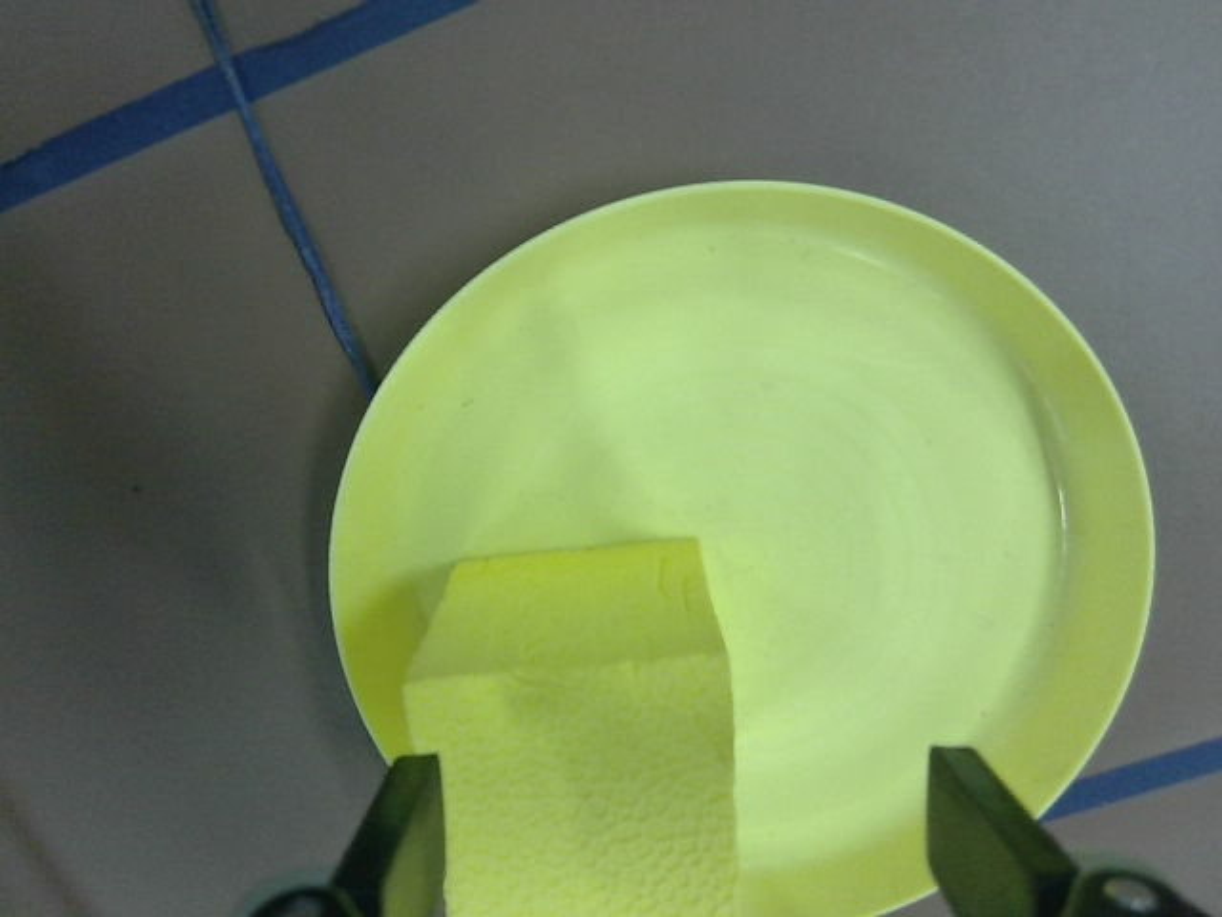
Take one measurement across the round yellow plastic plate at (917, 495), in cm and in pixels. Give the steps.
Actual span ≈ 20.4 cm
Edges: (394, 370), (1122, 692)
Span in the image = √((1122 − 394)² + (692 − 370)²) = 796 px
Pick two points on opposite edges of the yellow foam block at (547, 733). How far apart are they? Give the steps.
Actual span ≈ 6.5 cm
Edges: (411, 738), (731, 727)
Span in the image = √((731 − 411)² + (738 − 727)²) = 320 px
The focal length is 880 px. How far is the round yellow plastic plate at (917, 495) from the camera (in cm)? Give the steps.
Distance = focal length × actual span / span in the image = 880 × 20.4 / 796 = 22.6 cm
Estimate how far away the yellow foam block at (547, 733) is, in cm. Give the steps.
Distance = focal length × actual span / span in the image = 880 × 6.5 / 320 = 17.9 cm
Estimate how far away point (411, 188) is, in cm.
20.6
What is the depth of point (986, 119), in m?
0.202
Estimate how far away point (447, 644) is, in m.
0.190
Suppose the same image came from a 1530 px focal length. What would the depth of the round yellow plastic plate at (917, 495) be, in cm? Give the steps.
Distance = focal length × actual span / span in the image = 1530 × 20.4 / 796 = 39.2 cm
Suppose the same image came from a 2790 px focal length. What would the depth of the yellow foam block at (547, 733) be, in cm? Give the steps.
Distance = focal length × actual span / span in the image = 2790 × 6.5 / 320 = 56.7 cm
